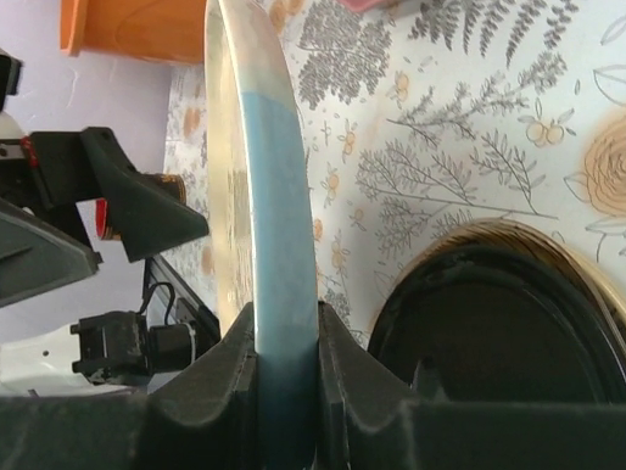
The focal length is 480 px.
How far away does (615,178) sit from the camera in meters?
0.20

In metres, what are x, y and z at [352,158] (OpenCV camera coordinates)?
(0.029, -0.056, 0.355)

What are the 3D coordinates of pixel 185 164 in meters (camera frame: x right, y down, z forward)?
(-0.188, -0.103, 0.703)

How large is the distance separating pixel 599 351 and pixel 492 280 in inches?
2.19

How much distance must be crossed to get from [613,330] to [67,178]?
1.022 feet

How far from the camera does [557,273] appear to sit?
18.5 cm

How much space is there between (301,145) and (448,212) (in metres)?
0.18

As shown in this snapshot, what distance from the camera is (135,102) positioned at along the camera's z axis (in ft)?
2.60

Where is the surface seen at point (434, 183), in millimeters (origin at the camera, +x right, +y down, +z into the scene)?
(71, -30, 286)

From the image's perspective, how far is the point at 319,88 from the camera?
1.299ft

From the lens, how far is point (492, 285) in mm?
215

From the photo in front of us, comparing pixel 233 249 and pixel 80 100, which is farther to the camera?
pixel 80 100

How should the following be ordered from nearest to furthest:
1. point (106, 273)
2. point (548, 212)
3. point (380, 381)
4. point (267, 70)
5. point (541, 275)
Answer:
point (380, 381) < point (267, 70) < point (541, 275) < point (548, 212) < point (106, 273)

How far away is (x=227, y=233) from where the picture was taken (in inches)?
10.33

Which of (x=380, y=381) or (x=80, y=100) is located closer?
(x=380, y=381)

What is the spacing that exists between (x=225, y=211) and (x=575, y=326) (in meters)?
0.17

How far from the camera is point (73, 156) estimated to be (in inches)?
12.61

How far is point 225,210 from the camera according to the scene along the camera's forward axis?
25.7 cm

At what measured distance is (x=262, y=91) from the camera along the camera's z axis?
0.359ft

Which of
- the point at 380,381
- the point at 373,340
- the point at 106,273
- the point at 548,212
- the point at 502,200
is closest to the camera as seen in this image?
the point at 380,381

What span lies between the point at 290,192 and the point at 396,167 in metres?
0.22
